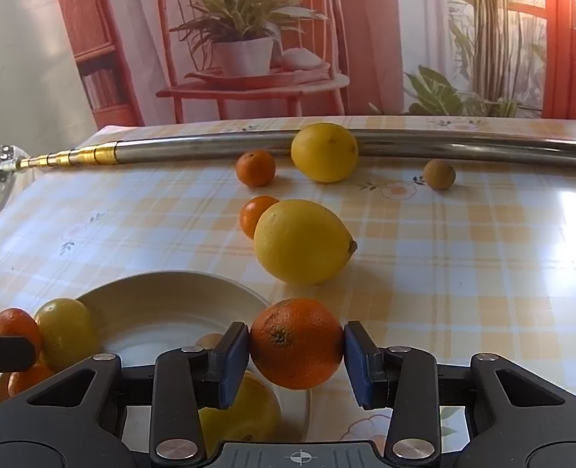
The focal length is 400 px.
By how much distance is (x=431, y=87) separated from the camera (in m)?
0.714

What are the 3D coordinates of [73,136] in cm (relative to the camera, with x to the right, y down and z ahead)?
(-75.1, -34.2, 123.9)

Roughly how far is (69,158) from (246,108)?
1.507 ft

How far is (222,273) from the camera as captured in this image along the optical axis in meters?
0.294

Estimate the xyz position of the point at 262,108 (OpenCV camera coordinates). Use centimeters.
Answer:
(-5.7, -27.8, 86.5)

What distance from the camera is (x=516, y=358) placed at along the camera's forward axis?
7.56 inches

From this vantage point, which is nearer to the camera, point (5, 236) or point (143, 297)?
point (143, 297)

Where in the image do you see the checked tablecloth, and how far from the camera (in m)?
(530,265), 0.244 m

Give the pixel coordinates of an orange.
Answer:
[298,342]

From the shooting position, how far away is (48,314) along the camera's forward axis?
0.671ft

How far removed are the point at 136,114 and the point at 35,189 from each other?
0.538m

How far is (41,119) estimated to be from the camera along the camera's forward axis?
45.53 inches

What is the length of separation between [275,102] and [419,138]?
21.31 inches

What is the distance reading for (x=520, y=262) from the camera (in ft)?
0.813

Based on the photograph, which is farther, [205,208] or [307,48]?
[307,48]

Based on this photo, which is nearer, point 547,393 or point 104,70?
point 547,393

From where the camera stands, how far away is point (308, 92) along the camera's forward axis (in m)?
0.809

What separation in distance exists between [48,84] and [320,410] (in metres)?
1.363

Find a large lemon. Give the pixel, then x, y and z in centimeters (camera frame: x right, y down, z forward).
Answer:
(302,241), at (0.9, 0.5, 24.1)

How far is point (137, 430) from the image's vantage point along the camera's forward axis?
0.605ft
